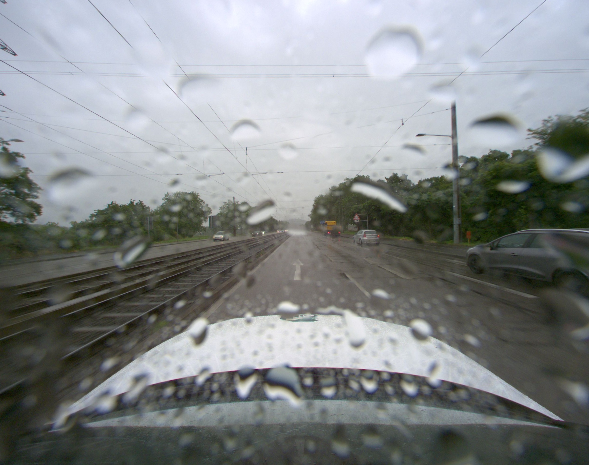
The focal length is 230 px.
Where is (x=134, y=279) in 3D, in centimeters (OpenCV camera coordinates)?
(-566, 162, 823)

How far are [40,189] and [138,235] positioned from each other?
13066 mm

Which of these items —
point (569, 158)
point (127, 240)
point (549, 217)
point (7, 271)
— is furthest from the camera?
point (127, 240)

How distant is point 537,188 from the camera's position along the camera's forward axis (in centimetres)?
1047

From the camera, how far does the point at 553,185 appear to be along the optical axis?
10.7 meters

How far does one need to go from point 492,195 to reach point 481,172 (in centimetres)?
264

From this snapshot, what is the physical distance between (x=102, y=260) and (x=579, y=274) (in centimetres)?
2015

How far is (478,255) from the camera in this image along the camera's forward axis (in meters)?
7.42

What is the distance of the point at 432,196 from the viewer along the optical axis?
1926cm

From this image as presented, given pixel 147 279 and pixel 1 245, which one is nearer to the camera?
pixel 147 279

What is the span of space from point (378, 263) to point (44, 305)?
1035cm

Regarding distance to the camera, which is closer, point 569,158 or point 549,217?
point 569,158

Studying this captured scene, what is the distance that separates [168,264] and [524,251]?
46.5 feet

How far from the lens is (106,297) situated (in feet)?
19.2

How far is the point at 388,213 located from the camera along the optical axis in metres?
28.7

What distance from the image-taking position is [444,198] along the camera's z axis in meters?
17.9

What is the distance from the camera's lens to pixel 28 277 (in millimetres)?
9145

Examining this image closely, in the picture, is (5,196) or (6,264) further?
(5,196)

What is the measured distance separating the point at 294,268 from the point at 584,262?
23.8 ft

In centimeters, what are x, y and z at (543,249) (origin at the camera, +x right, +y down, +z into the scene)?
(599, 40, 551)

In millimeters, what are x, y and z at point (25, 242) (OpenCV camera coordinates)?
(-21282, 808, 18381)

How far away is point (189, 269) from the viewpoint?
32.9ft

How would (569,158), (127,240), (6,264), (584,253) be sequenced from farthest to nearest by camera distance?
(127,240) → (6,264) → (569,158) → (584,253)
